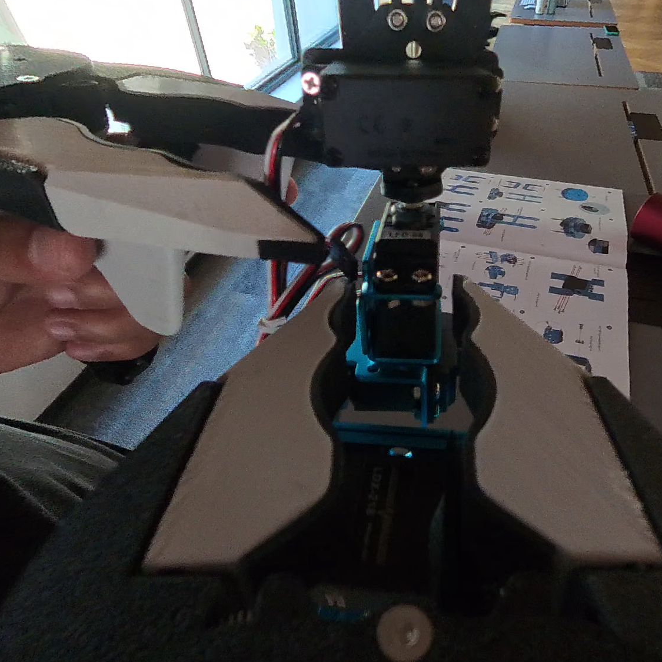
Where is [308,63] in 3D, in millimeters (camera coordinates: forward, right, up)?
(114, -4, 63)

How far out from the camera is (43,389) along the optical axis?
1.845m

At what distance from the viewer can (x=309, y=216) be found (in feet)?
9.056

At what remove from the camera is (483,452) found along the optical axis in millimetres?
75

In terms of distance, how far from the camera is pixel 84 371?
2033 millimetres

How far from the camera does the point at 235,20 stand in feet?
9.941

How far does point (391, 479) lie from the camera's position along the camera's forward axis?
13.9 centimetres

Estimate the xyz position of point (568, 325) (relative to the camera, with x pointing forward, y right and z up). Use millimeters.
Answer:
(454, 249, 6)

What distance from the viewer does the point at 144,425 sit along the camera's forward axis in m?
1.799

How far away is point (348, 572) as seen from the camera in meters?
0.125

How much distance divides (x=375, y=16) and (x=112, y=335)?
0.153 metres

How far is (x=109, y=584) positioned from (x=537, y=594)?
0.176 feet

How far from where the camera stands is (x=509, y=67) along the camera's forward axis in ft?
7.804

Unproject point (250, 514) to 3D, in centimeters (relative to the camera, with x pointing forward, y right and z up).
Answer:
(7.1, -1.1, -2.6)
